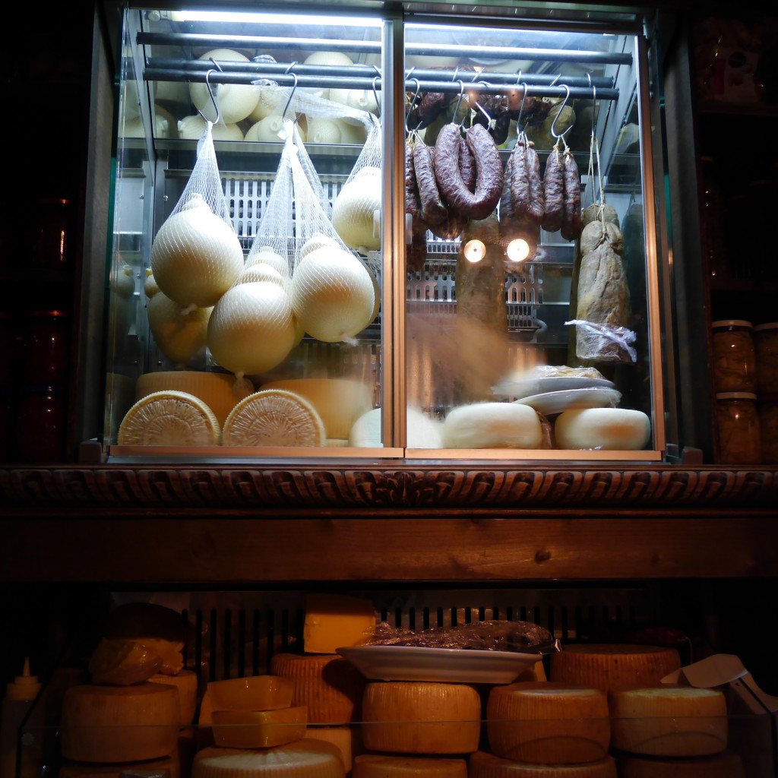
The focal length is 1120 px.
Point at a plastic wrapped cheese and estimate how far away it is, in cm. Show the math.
Pixel: (548, 722)
Endpoints: (486, 716), (609, 727)
Span in pixels = √((609 − 486)² + (727 − 716)²) = 123 px
Real span ≈ 18.8 cm
Depth = focal length × real span / span in pixels = 1120 × 18.8 / 123 = 171.2 cm
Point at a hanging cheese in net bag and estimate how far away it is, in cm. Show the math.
Pixel: (261, 288)
Endpoints: (243, 374), (289, 122)
Span in pixels = √((289 − 243)² + (374 − 122)²) = 256 px
Real span ≈ 46.1 cm
Depth = focal length × real span / span in pixels = 1120 × 46.1 / 256 = 201.7 cm
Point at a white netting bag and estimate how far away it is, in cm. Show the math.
Pixel: (197, 238)
Endpoints: (190, 310), (210, 123)
Span in pixels = √((210 − 190)² + (310 − 123)²) = 188 px
Real span ≈ 33.9 cm
Depth = focal length × real span / span in pixels = 1120 × 33.9 / 188 = 202.0 cm
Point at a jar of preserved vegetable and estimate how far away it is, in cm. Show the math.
Pixel: (734, 355)
Endpoints: (731, 319), (736, 390)
Span in pixels = √((736 − 731)² + (390 − 319)²) = 71 px
Real span ≈ 12.9 cm
Depth = focal length × real span / span in pixels = 1120 × 12.9 / 71 = 203.5 cm
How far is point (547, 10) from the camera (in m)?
2.100
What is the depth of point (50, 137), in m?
2.143
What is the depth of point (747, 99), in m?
2.114
